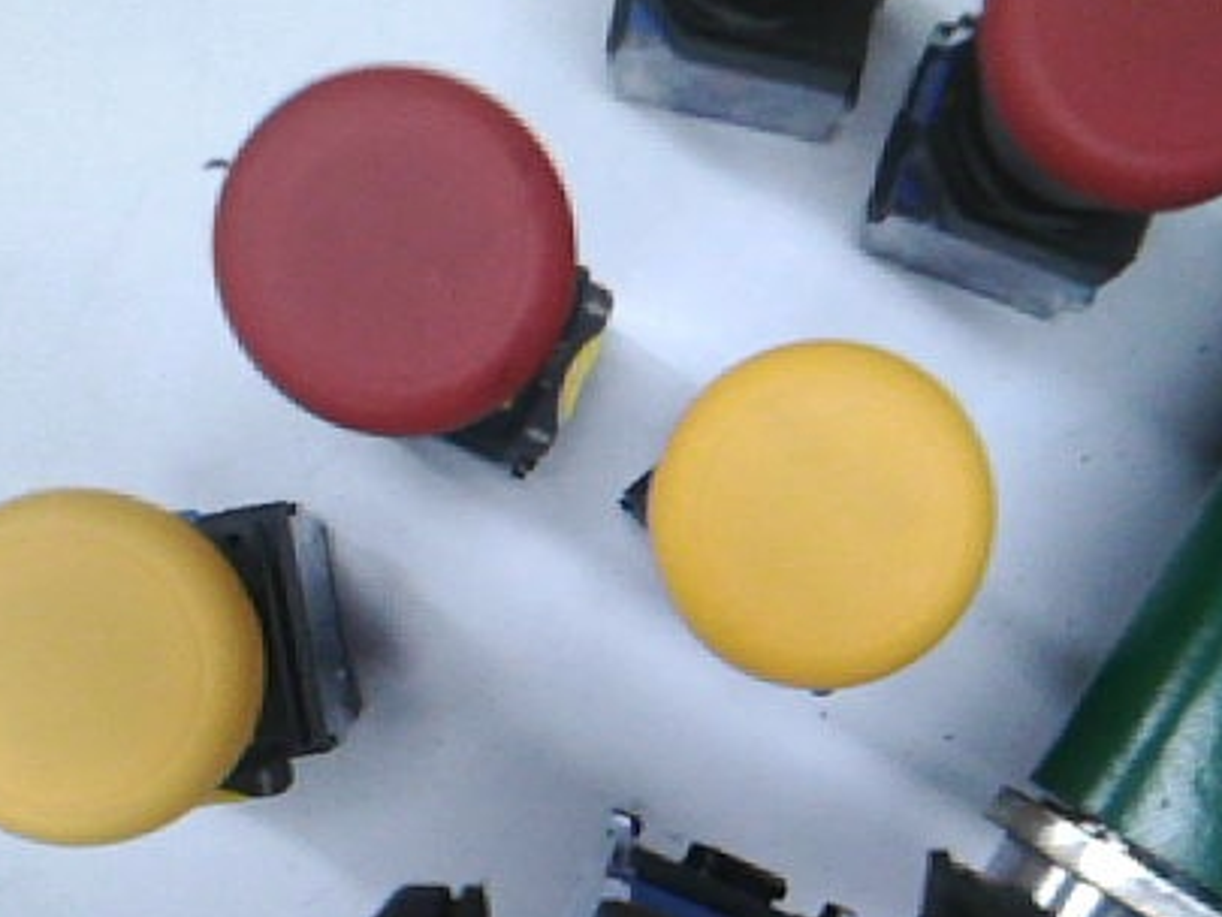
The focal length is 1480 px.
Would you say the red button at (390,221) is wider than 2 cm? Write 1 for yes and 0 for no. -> 1
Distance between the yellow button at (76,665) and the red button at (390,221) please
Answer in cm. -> approximately 5.8 cm
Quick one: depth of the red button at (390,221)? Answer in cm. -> approximately 15.7 cm
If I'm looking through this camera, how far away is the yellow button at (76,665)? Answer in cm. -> approximately 15.8 cm
